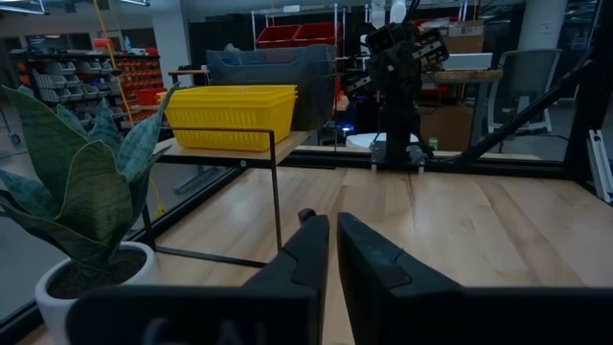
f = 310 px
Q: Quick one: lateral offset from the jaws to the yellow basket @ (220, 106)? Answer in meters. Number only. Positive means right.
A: -0.114
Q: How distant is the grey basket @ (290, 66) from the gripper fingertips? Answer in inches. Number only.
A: 15.7
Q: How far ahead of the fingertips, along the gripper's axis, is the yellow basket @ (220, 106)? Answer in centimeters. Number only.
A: 27.1
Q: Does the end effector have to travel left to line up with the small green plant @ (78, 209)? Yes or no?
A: yes
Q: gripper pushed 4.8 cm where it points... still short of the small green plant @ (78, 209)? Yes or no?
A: yes
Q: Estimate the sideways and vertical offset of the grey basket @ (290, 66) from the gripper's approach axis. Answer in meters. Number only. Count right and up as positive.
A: -0.039, 0.050
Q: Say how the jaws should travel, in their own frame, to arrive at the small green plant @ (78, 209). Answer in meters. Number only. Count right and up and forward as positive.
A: -0.181, -0.046, 0.108
